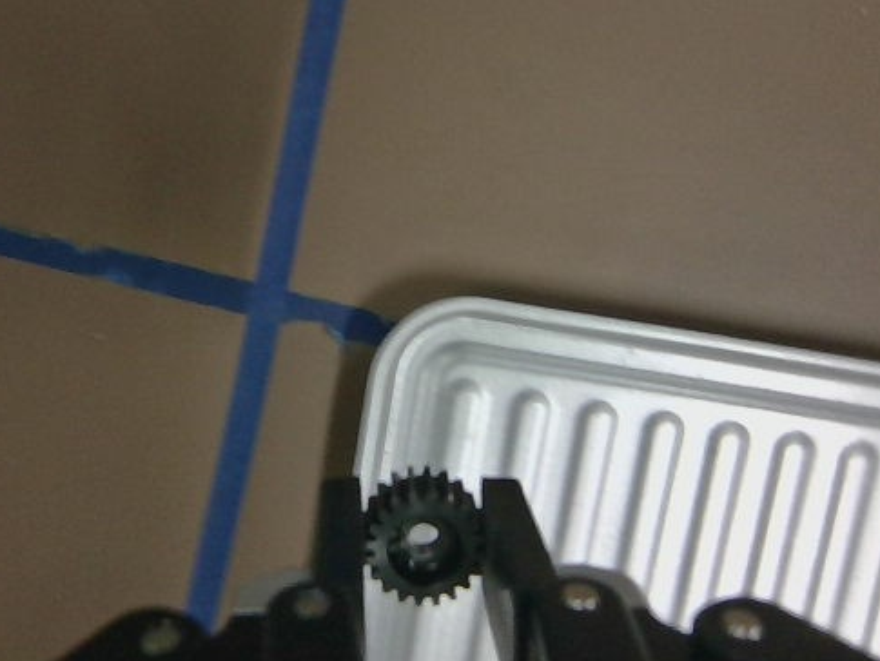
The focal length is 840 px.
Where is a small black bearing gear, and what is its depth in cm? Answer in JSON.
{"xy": [425, 538], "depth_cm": 13.8}
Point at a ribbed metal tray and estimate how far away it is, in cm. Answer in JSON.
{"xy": [704, 465], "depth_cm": 25.0}
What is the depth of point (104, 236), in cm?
24.0
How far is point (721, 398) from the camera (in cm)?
24.7
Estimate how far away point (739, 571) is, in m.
0.254
